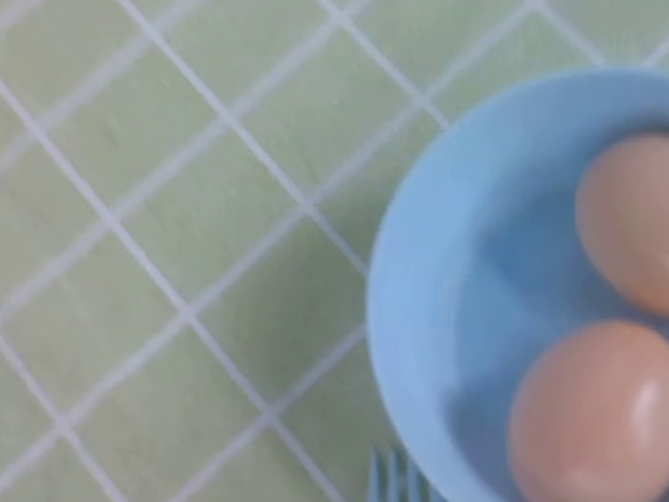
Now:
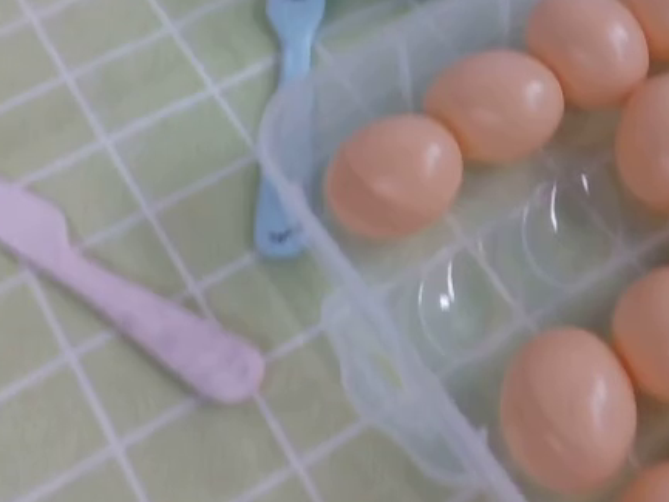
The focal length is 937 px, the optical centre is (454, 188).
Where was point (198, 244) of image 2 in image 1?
out of view
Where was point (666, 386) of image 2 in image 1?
out of view
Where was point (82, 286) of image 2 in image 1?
out of view
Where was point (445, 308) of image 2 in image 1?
out of view
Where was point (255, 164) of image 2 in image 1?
out of view
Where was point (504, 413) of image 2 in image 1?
out of view
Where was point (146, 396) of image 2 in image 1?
out of view
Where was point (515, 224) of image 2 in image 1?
out of view
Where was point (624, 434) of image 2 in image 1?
out of view
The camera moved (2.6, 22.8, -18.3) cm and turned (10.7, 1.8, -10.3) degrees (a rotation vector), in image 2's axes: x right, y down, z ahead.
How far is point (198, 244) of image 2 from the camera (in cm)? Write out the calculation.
Same point in image 1: out of view, so can't triangulate
Depth ≈ 35.9 cm
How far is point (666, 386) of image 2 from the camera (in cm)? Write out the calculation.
Same point in image 1: out of view, so can't triangulate
Depth ≈ 29.8 cm
